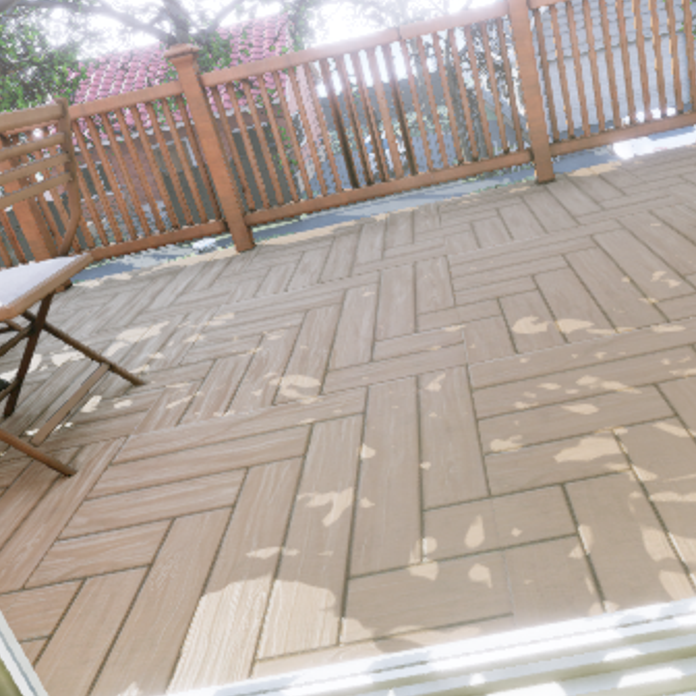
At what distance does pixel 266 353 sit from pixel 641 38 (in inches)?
97.3

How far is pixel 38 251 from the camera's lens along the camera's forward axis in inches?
151

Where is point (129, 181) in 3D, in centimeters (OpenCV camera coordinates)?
(-116, -92, 364)

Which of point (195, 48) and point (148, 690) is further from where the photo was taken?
point (195, 48)

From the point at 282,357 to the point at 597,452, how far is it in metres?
1.17

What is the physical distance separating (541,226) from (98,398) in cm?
185

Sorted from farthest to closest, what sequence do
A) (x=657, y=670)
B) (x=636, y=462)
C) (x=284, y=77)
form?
(x=284, y=77), (x=636, y=462), (x=657, y=670)

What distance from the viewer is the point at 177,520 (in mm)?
1598

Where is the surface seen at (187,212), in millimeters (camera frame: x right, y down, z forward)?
(-862, -761, 3690)

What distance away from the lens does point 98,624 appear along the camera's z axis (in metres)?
1.37

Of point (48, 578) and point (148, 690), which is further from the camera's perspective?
point (48, 578)

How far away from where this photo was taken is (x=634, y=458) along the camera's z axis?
4.32 ft

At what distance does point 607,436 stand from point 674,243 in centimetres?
116

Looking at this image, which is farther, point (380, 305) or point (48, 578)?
point (380, 305)

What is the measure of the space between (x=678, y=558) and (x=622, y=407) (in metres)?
0.46

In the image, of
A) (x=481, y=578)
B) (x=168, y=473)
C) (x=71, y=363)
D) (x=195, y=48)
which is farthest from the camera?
(x=195, y=48)

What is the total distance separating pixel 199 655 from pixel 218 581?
0.17m

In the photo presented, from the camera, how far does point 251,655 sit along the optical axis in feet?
3.90

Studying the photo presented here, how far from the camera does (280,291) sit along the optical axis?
2911mm

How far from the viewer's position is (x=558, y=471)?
1.36 meters

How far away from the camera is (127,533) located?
1.61 metres

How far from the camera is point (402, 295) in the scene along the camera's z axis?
2476 mm

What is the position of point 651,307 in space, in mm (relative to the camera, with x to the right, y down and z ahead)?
(892, -120, 1854)
